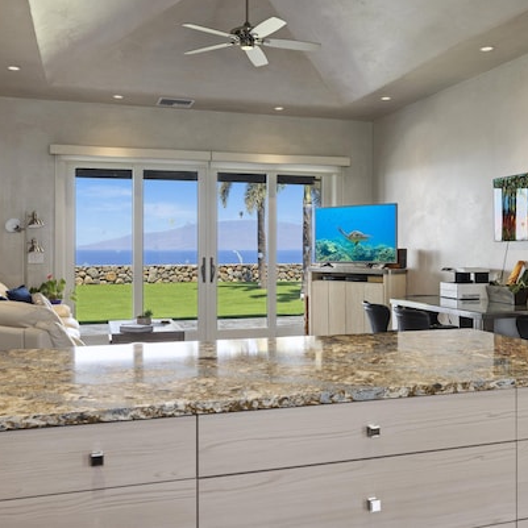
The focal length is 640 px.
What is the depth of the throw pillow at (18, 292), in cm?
554.7
